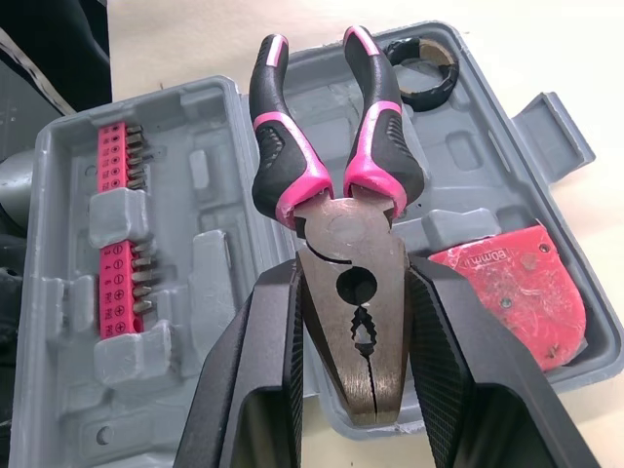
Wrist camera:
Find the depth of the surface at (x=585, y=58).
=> 22.7 centimetres
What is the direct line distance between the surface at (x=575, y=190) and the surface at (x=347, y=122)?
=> 12.4 centimetres
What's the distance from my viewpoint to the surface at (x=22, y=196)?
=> 28.7 centimetres
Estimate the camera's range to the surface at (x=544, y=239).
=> 16.4 centimetres
